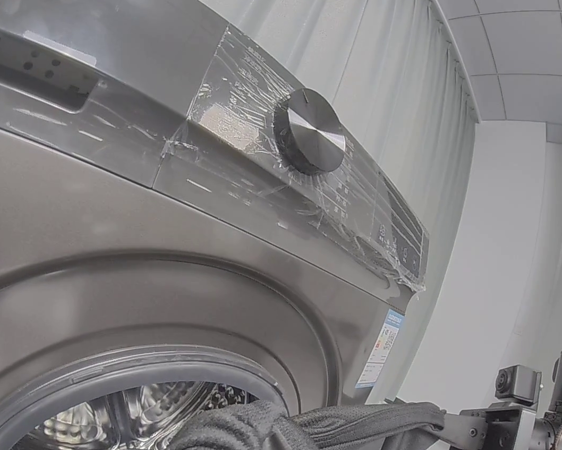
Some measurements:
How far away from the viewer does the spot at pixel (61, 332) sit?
11.8 centimeters.

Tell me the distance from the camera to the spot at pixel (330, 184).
22.4 centimeters.

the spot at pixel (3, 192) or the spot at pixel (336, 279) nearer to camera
The spot at pixel (3, 192).

